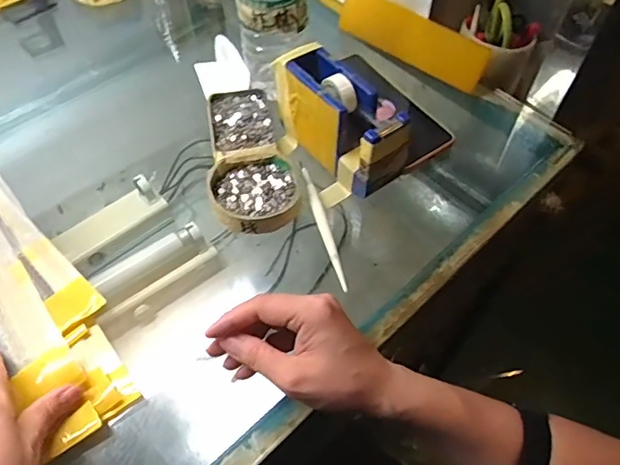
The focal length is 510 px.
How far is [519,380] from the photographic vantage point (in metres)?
1.20

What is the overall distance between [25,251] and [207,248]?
208 mm

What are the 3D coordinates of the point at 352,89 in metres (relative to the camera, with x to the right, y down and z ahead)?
(0.037, -0.123, 0.445)

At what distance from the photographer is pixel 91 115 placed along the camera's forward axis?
2.626 ft

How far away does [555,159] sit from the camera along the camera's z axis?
0.51 meters

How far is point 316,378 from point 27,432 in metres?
0.18

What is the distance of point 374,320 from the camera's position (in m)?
0.42

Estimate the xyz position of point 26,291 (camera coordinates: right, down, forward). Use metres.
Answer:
(-0.219, 0.046, 0.408)

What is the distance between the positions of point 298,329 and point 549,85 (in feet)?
1.28

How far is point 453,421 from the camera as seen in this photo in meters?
0.34

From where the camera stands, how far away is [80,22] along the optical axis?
0.68 meters

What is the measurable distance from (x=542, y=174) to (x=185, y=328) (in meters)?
0.43

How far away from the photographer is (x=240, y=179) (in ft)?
1.57

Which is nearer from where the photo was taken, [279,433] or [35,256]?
[279,433]

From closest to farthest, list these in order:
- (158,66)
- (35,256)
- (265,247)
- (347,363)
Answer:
(347,363) → (35,256) → (265,247) → (158,66)

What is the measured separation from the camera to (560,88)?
52.1 cm

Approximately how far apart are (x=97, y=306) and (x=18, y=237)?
103mm

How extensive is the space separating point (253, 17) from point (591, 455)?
1.496ft

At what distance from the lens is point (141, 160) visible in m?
0.73

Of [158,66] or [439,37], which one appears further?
[158,66]

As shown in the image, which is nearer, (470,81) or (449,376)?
(470,81)

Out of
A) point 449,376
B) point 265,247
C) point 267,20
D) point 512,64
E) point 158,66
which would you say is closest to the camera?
point 267,20

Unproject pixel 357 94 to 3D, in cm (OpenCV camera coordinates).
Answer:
(4.2, -12.0, 45.0)
